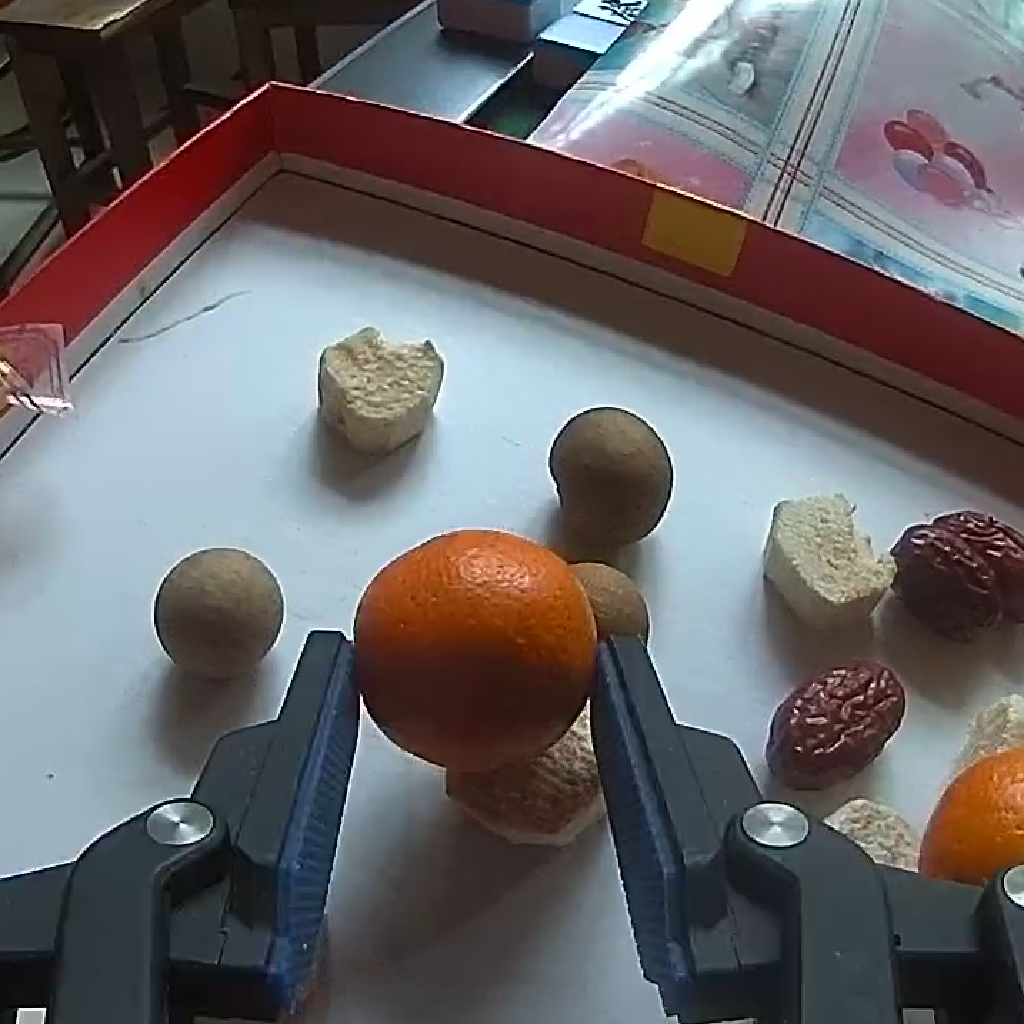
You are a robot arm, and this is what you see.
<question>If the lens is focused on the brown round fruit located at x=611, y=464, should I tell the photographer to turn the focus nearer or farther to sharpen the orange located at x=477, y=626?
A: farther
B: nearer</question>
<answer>B</answer>
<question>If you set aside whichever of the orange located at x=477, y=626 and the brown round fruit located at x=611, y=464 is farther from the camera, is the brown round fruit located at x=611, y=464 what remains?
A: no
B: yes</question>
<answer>A</answer>
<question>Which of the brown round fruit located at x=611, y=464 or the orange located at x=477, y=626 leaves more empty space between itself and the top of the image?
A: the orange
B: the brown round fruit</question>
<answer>A</answer>
